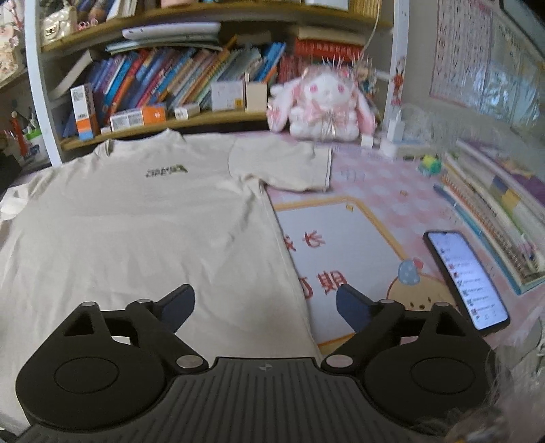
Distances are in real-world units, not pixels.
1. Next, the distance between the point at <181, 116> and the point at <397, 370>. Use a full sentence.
distance from the point at <181, 116> to the point at <397, 370> is roughly 63.5cm
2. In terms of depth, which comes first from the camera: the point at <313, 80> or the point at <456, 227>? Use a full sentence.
Of the point at <313, 80> and the point at <456, 227>, the shallower in depth is the point at <456, 227>.
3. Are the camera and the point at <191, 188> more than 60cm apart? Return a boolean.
False
